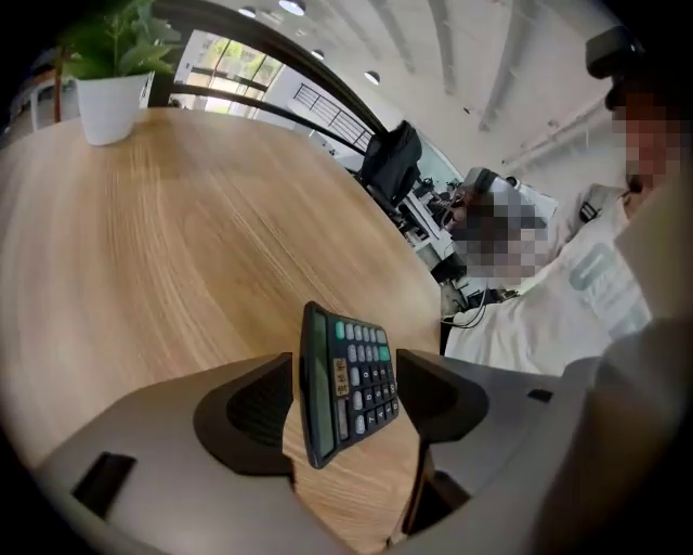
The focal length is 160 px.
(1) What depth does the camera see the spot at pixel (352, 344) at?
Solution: Roughly 0.157 metres
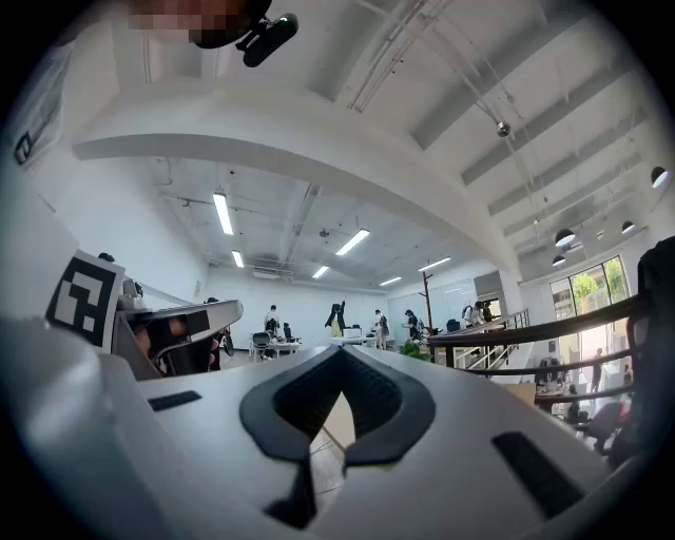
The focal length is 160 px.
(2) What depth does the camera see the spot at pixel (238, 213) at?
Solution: Roughly 3.364 metres
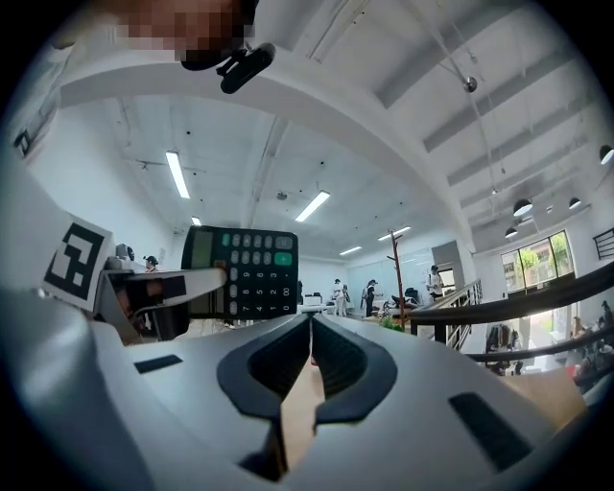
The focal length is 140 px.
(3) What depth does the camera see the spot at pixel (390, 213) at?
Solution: Roughly 4.698 metres
